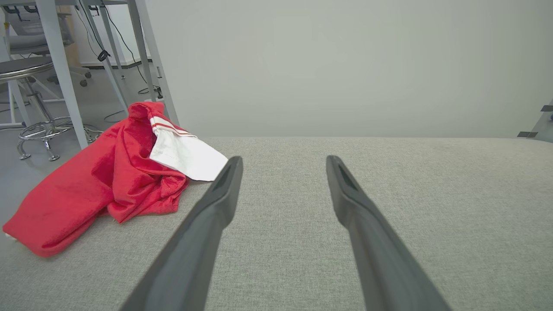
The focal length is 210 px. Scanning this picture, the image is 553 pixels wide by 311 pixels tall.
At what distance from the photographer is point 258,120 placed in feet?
2.314

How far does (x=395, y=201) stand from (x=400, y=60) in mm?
440

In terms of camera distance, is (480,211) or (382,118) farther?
(382,118)

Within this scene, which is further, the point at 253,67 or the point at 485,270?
the point at 253,67

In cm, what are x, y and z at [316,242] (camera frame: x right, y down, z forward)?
(4.7, 11.2, 24.4)

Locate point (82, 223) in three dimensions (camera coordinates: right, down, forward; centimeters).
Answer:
(-23.9, 9.4, 25.0)

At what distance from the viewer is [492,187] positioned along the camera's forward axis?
1.031 feet

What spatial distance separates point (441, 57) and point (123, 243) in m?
0.777

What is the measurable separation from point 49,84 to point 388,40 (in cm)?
268.3

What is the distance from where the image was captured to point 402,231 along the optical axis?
0.254m

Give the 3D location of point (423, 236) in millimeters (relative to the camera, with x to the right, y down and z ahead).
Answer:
(178, 107, 247)

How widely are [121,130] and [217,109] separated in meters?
0.402

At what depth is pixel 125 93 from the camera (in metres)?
1.870

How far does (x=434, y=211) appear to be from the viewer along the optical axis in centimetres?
27.7

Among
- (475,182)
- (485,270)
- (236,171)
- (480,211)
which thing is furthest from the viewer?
(475,182)

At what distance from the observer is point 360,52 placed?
0.557m

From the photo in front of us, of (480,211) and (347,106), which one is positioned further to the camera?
(347,106)

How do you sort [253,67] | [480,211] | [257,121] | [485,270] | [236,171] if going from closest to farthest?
[236,171]
[485,270]
[480,211]
[253,67]
[257,121]

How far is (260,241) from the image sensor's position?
248 millimetres

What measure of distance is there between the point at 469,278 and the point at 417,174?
6.60 inches

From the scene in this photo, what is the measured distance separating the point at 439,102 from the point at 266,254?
66.9 cm

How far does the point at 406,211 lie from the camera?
278 millimetres

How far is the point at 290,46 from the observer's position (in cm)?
56.8
